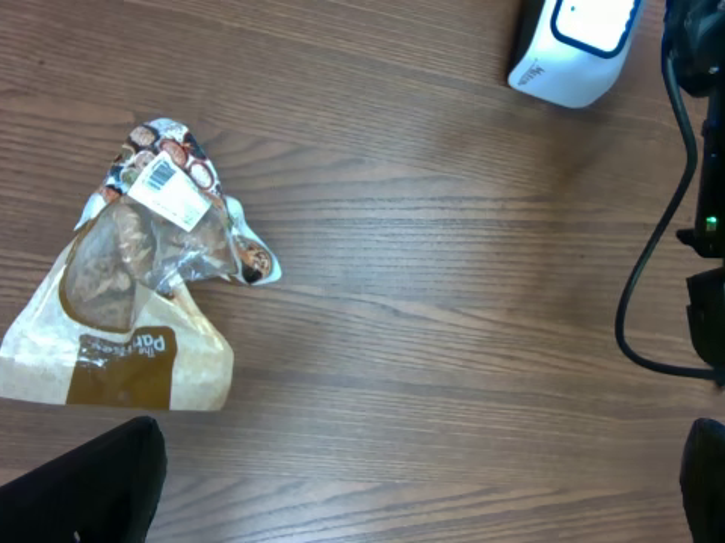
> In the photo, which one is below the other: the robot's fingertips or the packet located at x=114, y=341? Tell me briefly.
In the photo, the robot's fingertips are below the packet located at x=114, y=341.
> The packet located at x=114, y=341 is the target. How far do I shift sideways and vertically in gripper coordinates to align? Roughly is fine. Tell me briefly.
Go 21 cm to the left and 12 cm down.
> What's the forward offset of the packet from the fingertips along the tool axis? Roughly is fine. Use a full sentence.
To be level with the packet, the gripper must still advance 22 cm.
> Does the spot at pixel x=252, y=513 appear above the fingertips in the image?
No.
